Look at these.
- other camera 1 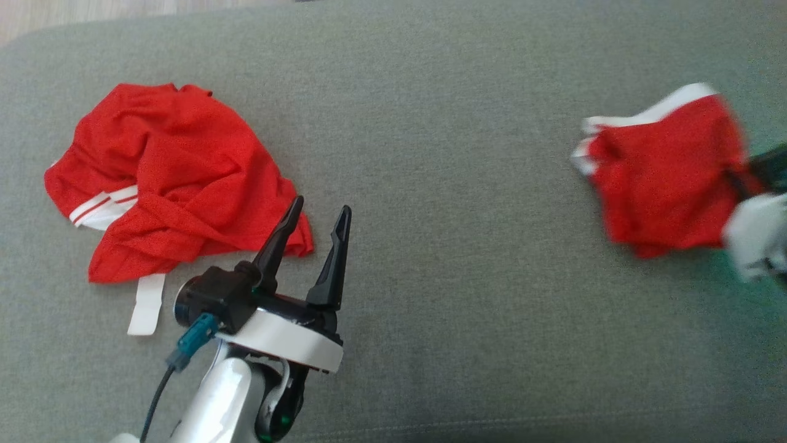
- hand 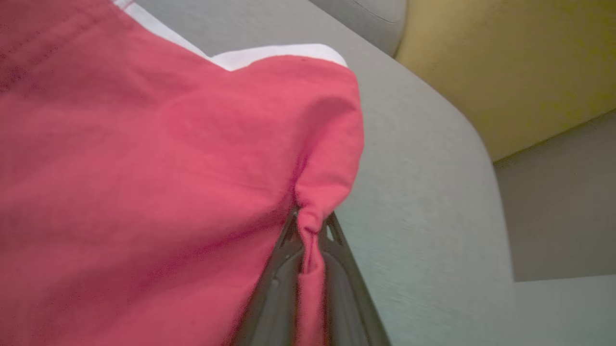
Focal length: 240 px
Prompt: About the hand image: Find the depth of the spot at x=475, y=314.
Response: It's 201 millimeters away.

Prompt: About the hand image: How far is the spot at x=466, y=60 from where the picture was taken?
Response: 356 millimeters, roughly.

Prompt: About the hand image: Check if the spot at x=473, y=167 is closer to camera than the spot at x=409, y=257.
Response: no

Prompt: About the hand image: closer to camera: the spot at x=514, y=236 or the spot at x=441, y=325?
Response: Should be the spot at x=441, y=325.

